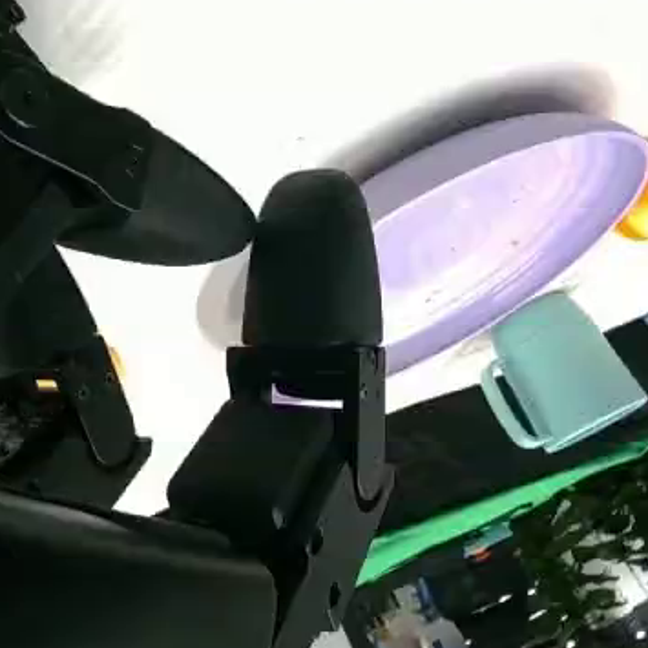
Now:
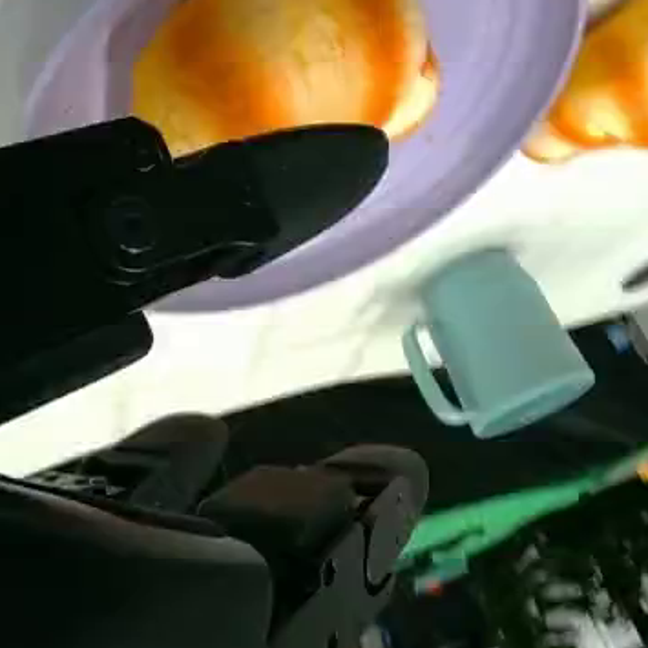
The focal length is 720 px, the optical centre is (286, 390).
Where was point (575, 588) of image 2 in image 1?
[611, 537]
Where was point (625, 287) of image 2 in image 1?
out of view
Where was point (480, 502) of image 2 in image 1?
[530, 483]
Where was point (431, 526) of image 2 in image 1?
[485, 506]
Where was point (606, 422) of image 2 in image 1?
hidden
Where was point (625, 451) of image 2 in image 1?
out of view
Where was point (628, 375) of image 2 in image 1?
out of view
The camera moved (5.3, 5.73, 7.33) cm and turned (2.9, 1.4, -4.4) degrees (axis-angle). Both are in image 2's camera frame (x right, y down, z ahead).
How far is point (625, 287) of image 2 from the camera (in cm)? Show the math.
In image 1: out of view, so can't triangulate
Depth by eye ≈ 61.0 cm
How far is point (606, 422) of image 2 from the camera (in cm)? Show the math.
In image 1: hidden, so can't triangulate
Depth by eye ≈ 99.9 cm
